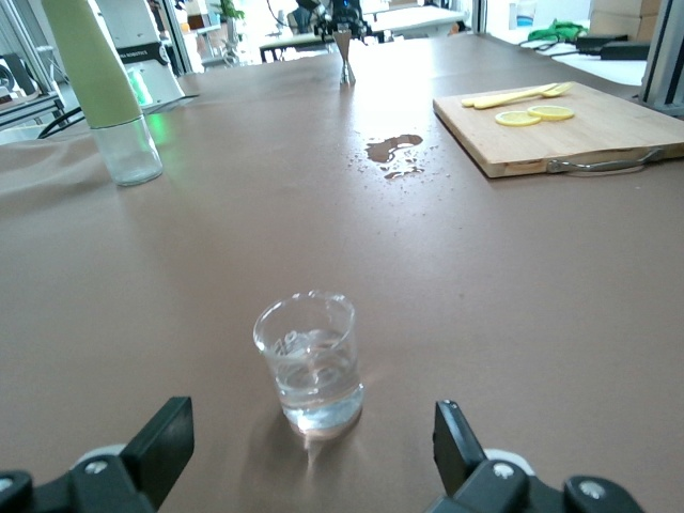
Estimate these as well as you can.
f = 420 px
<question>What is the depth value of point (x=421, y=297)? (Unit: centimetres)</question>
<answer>29.5 cm</answer>
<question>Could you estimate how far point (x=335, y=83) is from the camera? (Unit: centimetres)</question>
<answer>105.8 cm</answer>
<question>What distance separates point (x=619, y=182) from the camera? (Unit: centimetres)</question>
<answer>40.6 cm</answer>
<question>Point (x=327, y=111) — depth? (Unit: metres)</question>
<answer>0.808 m</answer>
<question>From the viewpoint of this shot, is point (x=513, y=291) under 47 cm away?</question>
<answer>yes</answer>
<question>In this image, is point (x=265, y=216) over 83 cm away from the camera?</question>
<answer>no</answer>
